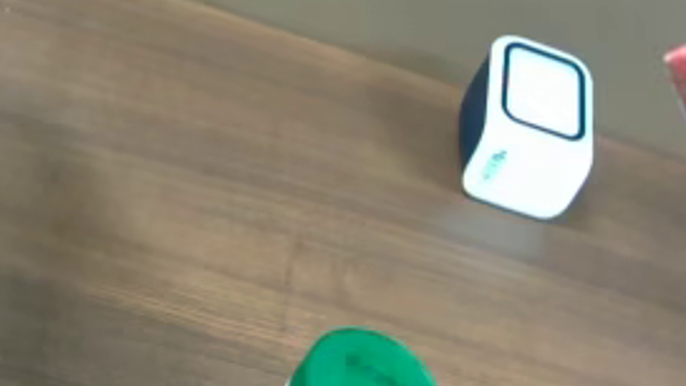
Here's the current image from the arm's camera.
Estimate depth: pixel <31, 382>. No need to be exact. Don't use digits.

forty centimetres

Checking: how far is pixel <591, 190> from my camera right now? No need to be exact. Don't use digits.

seventy-five centimetres

Of pixel <682, 175> and pixel <359, 298>, which has the smaller depth?

pixel <359, 298>

What depth does the camera see pixel <540, 230> at? No need to be exact. Don't use digits.

sixty-eight centimetres

Pixel <523, 157> or pixel <604, 142>, farther from camera?

pixel <604, 142>

